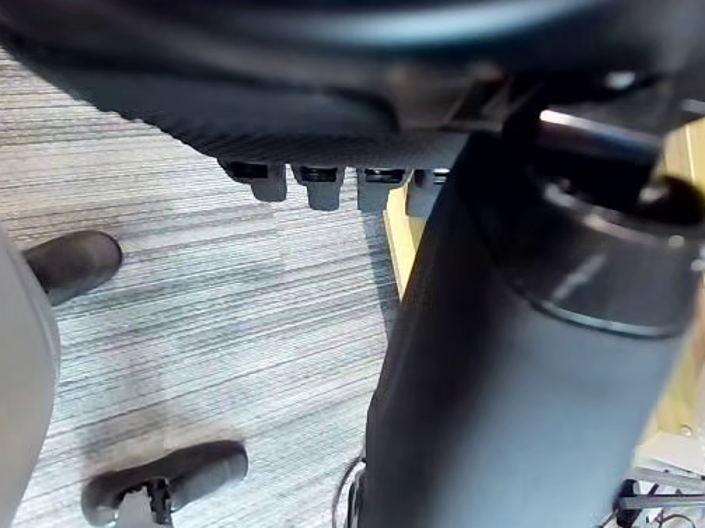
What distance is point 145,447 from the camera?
51.3 centimetres

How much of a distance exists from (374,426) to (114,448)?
55.8cm

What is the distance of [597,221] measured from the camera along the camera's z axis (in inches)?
1.37

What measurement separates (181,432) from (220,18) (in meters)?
0.580

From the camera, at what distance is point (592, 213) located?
35mm

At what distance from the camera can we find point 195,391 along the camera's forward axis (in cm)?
53.7

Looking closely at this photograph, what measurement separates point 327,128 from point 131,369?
545 millimetres

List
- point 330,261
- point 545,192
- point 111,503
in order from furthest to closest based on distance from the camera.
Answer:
point 330,261
point 111,503
point 545,192

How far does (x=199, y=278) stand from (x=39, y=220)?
0.178 metres

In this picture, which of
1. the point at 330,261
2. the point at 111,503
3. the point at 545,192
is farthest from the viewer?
the point at 330,261

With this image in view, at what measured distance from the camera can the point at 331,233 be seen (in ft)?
2.032

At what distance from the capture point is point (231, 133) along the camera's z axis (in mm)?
59

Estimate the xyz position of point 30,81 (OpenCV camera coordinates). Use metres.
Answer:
(-0.353, -0.199, 0.463)

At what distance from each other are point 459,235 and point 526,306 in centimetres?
1.1

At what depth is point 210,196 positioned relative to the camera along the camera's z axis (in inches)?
21.48

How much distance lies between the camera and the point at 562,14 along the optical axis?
3.8cm

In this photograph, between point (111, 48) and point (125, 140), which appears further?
point (125, 140)

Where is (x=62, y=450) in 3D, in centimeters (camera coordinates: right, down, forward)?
(-32.9, 21.1, 47.7)

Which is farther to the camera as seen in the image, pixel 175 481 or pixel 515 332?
pixel 175 481

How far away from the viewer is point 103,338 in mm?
494

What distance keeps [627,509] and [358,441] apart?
64.2 cm

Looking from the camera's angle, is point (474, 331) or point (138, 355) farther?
point (138, 355)

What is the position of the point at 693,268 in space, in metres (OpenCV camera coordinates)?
(0.029, 0.000, 0.035)
